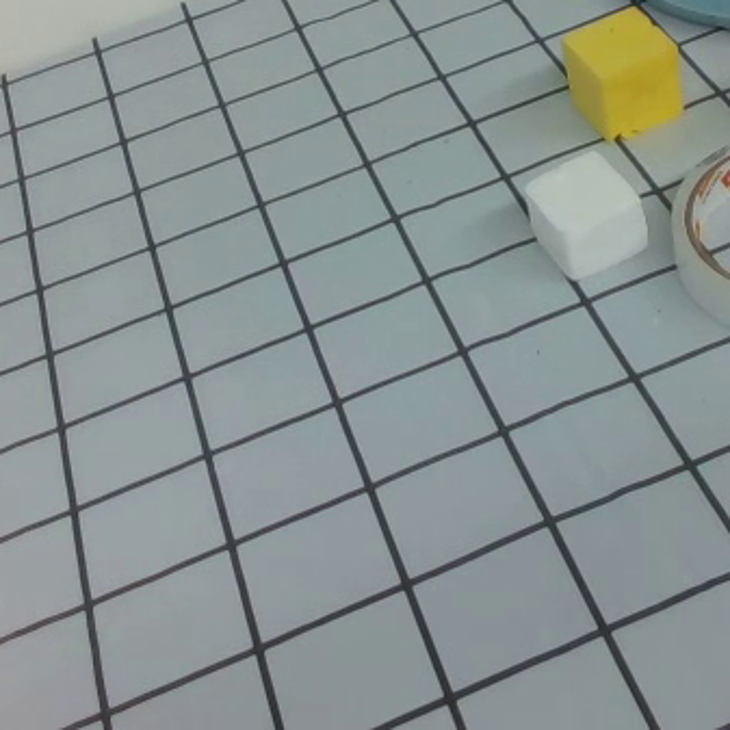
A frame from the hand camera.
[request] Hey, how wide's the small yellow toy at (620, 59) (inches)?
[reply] 1.9 in
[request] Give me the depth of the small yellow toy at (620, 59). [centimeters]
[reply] 52.4 cm
